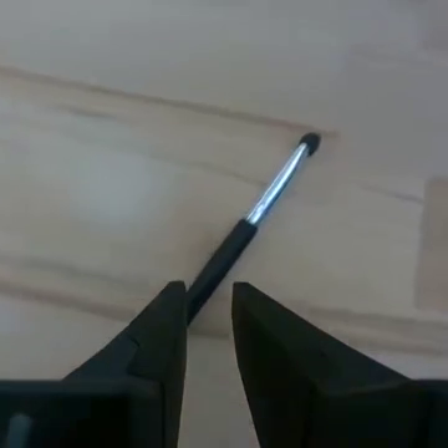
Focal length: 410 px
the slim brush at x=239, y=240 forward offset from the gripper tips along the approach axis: 2.0 cm
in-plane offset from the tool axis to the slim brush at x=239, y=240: right: 1.1 cm; up: 0.7 cm
